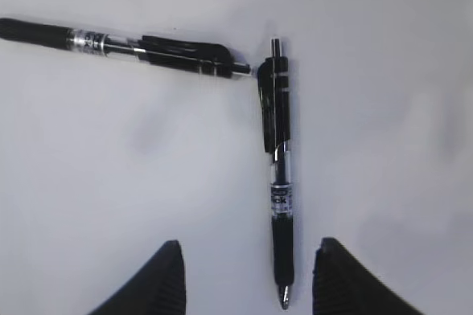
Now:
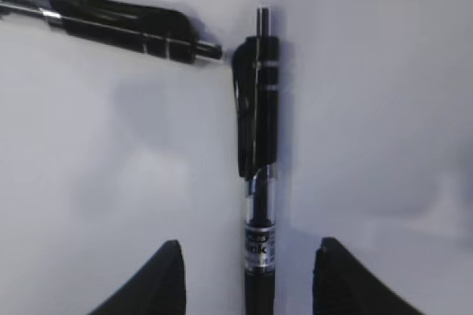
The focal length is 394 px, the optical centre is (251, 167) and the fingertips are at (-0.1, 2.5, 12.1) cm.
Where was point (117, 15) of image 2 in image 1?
[181, 49]
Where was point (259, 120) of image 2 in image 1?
[277, 113]
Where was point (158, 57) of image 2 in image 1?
[209, 75]
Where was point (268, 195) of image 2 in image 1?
[285, 163]
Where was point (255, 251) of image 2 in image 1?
[278, 202]
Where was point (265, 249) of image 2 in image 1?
[285, 200]
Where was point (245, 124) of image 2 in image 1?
[268, 116]
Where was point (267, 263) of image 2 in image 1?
[287, 210]
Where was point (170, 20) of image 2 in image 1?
[216, 50]
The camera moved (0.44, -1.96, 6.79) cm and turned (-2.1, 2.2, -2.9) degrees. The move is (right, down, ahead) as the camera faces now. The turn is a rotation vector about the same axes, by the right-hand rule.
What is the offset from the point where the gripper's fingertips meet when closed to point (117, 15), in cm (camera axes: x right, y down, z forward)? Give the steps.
In image 1: (181, 49)
Lens distortion: small
Corrected for the turn = (181, 49) rotated by (2.1, -2.2, 2.9) degrees = (171, 28)
Parallax in x = 171 - 117 = 54 px
Pixels from centre = 171 - 251 = -80 px
Depth = (focal length * move right - pixels from centre * move ahead) / parallax = (394 * 0.44 - (-80) * 6.79) / 54 = (173.36 - (-543.2)) / 54 = 716.56 / 54 = 13.3 cm
Right of the camera = (x - centre x) * depth / focal length = (117 - 251) * 13.3 / 394 = -4.5 cm
Down from the camera = (y - centre y) * depth / focal length = (15 - 167) * 13.3 / 394 = -5.1 cm
From the fingertips = (right, down, depth) - fingertips = (-4.5, -5.1, 13.3) - (-0.1, 2.5, 12.1) = (-4.4, -7.6, 1.2) cm
Between the fingers? no
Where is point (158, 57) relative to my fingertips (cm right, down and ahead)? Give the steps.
In image 1: (209, 75)
Lens distortion: small
Corrected for the turn = (209, 75) rotated by (2.1, -2.2, 2.9) degrees = (198, 57)
Parallax in x = 198 - 158 = 40 px
Pixels from centre = 198 - 251 = -53 px
Depth = (focal length * move right - pixels from centre * move ahead) / parallax = (394 * 0.44 - (-53) * 6.79) / 40 = (173.36 - (-359.87)) / 40 = 533.23 / 40 = 13.3 cm
Right of the camera = (x - centre x) * depth / focal length = (158 - 251) * 13.3 / 394 = -3.1 cm
Down from the camera = (y - centre y) * depth / focal length = (57 - 167) * 13.3 / 394 = -3.7 cm
From the fingertips = (right, down, depth) - fingertips = (-3.1, -3.7, 13.3) - (-0.1, 2.5, 12.1) = (-3.0, -6.2, 1.2) cm
Between the fingers? no
